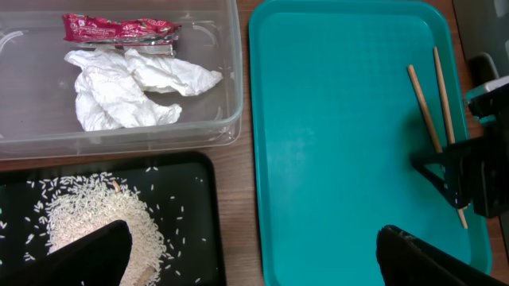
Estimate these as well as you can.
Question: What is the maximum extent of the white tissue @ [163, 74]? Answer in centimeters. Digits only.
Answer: 9.9

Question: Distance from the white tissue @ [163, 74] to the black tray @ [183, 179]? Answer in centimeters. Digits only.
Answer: 12.9

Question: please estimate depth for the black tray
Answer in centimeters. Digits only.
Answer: 32.3

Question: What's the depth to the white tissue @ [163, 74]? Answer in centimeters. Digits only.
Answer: 29.8

